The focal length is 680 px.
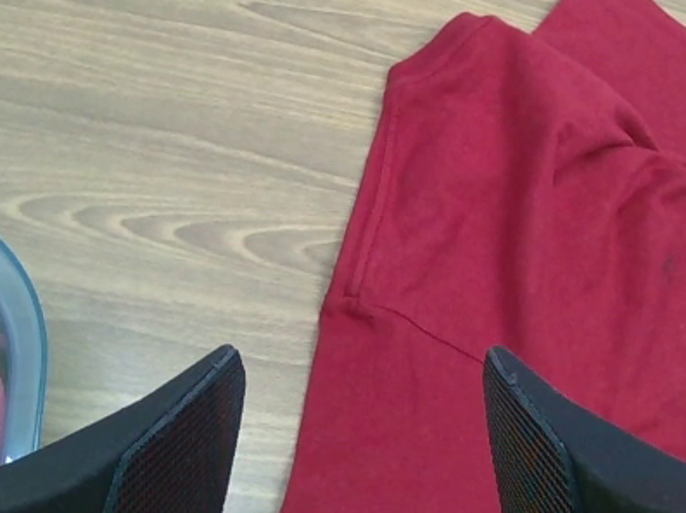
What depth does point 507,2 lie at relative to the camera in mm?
500

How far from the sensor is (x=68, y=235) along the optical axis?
1.155ft

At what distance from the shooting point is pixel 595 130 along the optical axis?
1.370 feet

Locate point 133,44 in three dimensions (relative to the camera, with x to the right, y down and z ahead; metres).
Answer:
(-0.123, -0.125, 0.410)

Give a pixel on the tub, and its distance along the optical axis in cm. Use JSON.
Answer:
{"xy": [12, 313], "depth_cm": 25.6}

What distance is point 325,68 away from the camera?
0.43 m

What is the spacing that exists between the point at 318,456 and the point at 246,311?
83 mm

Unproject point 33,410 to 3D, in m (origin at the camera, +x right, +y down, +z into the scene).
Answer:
(-0.110, 0.055, 0.245)

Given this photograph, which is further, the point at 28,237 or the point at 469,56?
the point at 469,56

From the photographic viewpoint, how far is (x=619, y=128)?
43.5 cm

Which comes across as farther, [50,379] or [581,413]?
[50,379]

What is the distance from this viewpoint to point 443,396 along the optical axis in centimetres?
35.6

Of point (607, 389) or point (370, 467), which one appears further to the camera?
point (607, 389)

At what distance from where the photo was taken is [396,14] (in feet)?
1.54

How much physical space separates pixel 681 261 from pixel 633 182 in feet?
0.20

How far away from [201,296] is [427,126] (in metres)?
0.17

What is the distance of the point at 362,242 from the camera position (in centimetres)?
37.9

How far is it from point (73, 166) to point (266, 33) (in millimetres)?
149
